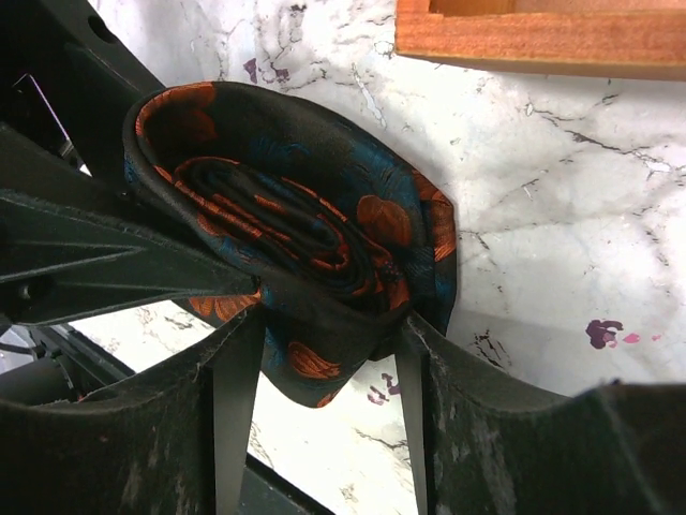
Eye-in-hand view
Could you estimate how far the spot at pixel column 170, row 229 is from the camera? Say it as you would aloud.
twelve centimetres
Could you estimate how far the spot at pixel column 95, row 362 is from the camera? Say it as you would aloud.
thirty-seven centimetres
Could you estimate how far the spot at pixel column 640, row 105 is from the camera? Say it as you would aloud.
ten centimetres
